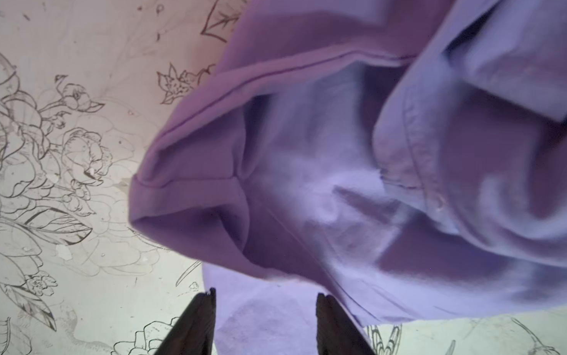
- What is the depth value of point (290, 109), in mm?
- 117 mm
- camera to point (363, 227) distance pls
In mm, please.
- 135 mm
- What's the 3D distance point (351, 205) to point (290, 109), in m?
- 0.056 m
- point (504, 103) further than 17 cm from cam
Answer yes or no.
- no
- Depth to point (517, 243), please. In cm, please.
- 10.5 cm
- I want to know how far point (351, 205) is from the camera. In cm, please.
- 13.5 cm
